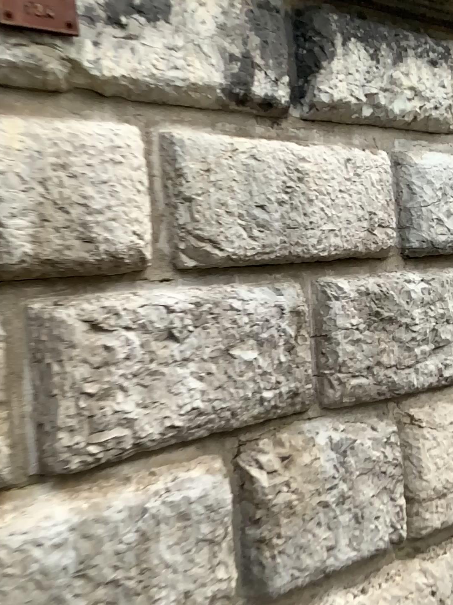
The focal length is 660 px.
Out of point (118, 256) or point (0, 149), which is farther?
point (118, 256)

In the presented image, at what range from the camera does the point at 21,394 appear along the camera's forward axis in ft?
4.85

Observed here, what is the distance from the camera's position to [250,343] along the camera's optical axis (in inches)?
70.0

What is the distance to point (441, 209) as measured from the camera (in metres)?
2.30

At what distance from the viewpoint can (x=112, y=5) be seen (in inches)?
63.2

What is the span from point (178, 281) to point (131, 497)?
1.81 feet

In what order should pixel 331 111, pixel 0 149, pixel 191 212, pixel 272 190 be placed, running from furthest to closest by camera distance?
1. pixel 331 111
2. pixel 272 190
3. pixel 191 212
4. pixel 0 149

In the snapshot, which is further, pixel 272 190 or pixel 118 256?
pixel 272 190

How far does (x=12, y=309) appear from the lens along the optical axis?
4.80ft

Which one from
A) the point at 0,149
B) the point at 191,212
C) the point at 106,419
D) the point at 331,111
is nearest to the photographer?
the point at 0,149

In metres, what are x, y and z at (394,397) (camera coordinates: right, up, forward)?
(0.55, -0.31, 2.19)

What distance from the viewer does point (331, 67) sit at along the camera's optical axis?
2.02 meters

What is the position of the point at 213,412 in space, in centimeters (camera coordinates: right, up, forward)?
(-4, -28, 172)

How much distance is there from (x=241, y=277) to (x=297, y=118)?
1.77 feet

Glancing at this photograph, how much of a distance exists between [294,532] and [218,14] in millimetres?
1432

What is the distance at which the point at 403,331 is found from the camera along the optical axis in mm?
2153

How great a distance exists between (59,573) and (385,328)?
1.20 metres

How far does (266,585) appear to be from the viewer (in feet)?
5.92

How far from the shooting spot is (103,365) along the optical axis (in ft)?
5.05

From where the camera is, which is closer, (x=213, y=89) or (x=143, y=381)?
(x=143, y=381)

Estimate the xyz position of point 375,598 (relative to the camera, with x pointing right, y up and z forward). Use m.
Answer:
(0.45, -0.89, 2.03)

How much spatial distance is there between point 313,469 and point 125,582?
619 millimetres

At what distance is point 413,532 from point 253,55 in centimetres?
158
